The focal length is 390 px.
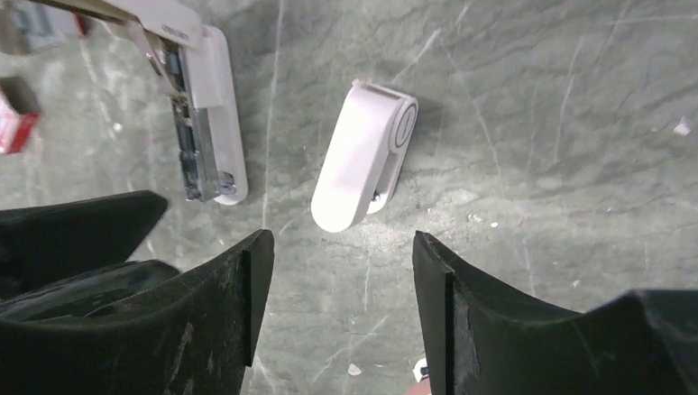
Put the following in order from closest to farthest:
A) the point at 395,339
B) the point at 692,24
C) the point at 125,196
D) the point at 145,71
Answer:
the point at 692,24 → the point at 125,196 → the point at 395,339 → the point at 145,71

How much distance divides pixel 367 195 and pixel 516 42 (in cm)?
8.8

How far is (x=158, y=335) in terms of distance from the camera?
66 millimetres

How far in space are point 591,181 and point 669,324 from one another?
0.147 m

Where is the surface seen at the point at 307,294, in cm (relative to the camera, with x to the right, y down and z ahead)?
(-2.7, 6.3, 25.6)

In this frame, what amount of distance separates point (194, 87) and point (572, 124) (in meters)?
0.183

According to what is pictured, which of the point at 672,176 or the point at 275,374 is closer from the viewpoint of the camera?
the point at 672,176

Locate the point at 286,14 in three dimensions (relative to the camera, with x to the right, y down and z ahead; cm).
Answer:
(-3.2, -9.4, 20.1)

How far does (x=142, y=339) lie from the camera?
0.202ft

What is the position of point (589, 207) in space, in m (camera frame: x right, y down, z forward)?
(0.102, 0.004, 0.163)

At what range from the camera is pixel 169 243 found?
1.015 feet

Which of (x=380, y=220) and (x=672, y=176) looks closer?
(x=672, y=176)

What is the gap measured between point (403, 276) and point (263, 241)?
10.0cm

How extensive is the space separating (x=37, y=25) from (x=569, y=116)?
0.354 metres

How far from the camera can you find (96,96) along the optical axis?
294 mm

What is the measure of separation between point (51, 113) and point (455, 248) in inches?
13.57

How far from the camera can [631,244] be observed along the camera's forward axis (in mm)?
160

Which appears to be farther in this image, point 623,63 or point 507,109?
point 507,109

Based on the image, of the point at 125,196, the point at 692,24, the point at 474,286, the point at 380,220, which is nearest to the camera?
the point at 474,286

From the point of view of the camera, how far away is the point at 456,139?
0.590ft

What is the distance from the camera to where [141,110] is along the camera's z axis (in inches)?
10.86

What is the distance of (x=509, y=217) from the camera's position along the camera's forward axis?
0.590 feet

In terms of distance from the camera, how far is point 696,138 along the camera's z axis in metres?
0.139
